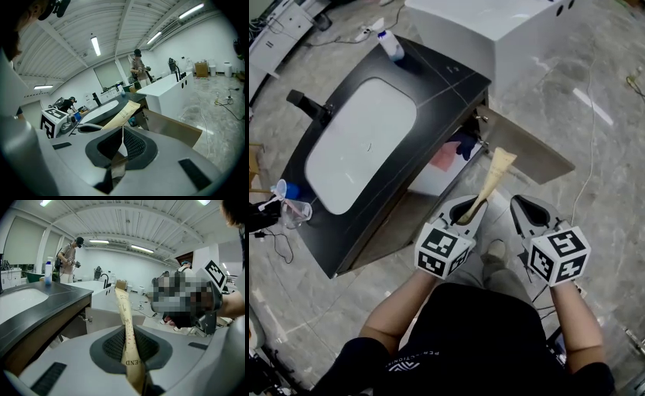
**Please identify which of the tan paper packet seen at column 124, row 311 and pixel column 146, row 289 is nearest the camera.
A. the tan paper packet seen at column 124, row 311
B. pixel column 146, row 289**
A. the tan paper packet seen at column 124, row 311

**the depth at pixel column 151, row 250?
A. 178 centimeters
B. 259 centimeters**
B. 259 centimeters

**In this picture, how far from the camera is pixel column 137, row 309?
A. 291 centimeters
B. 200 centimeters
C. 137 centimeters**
B. 200 centimeters

